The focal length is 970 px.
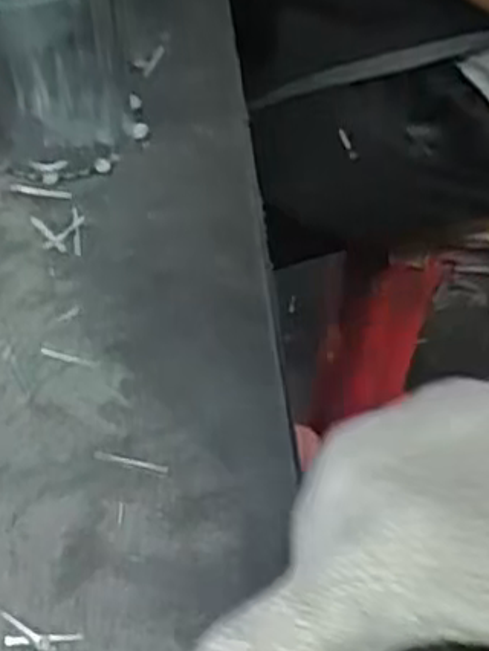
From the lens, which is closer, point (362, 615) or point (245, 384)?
point (362, 615)

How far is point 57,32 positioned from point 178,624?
0.31 m

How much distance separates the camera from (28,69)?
533 millimetres

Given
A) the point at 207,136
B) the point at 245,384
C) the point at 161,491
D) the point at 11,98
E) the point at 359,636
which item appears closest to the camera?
the point at 359,636

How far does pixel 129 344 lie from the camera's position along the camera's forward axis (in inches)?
19.74

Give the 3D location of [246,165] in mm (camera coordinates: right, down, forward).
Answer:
(1, -95, 595)

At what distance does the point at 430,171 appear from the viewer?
0.82m

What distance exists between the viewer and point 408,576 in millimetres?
195

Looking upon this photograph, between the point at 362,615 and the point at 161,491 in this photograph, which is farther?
the point at 161,491

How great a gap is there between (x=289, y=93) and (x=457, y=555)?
71.9 centimetres

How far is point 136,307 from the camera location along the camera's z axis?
1.692 ft

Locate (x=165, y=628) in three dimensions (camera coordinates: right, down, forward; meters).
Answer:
(-0.033, 0.128, 0.397)

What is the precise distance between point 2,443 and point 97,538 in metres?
0.07

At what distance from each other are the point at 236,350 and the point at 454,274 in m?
0.57

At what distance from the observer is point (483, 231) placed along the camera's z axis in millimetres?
951

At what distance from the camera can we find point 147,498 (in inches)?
17.29

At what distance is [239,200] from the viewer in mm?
567

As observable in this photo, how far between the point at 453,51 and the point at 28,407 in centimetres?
49.4

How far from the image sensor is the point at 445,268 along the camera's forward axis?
101.6 cm

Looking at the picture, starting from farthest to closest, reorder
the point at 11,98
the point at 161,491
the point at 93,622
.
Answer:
the point at 11,98, the point at 161,491, the point at 93,622

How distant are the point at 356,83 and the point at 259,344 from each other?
0.40 meters

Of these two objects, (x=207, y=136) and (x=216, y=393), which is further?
(x=207, y=136)

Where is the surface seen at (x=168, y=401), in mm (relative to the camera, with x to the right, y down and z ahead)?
(-38, 38, 479)
